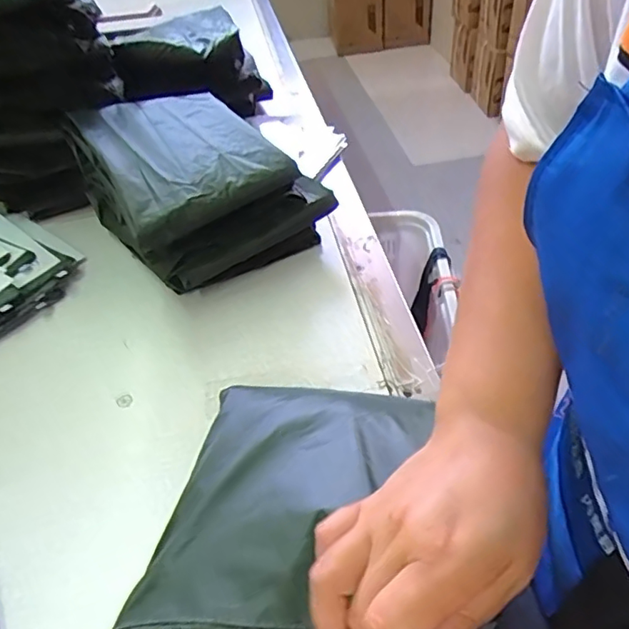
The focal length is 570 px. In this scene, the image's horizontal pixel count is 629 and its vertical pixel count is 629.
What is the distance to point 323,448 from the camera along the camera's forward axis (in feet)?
1.235

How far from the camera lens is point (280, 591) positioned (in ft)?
0.989

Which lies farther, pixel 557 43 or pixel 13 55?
pixel 13 55

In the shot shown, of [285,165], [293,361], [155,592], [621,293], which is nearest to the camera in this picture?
[621,293]

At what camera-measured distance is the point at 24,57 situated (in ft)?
2.115

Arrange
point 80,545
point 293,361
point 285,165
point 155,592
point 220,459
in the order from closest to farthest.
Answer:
point 155,592, point 220,459, point 80,545, point 293,361, point 285,165

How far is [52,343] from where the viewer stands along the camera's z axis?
584 mm

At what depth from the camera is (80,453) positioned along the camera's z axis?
49.1 cm

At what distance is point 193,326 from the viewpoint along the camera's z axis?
599mm

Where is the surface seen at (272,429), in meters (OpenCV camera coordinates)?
(-0.030, 0.082, 0.402)

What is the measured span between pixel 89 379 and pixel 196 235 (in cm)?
17.9

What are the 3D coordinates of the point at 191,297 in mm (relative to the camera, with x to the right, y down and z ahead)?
(-138, -19, 636)

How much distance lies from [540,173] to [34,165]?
69.3 centimetres

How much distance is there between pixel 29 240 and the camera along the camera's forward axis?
2.308 ft

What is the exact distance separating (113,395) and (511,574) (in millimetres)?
402

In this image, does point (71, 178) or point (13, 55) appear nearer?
point (13, 55)

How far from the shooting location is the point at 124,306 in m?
0.620

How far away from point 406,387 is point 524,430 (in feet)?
0.798

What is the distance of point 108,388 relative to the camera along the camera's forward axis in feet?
1.757

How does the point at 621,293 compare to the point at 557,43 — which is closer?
the point at 621,293

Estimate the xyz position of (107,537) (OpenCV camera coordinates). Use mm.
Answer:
(-161, 174, 436)

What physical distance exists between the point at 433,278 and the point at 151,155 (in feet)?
3.158

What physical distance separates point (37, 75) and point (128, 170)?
19.0 cm
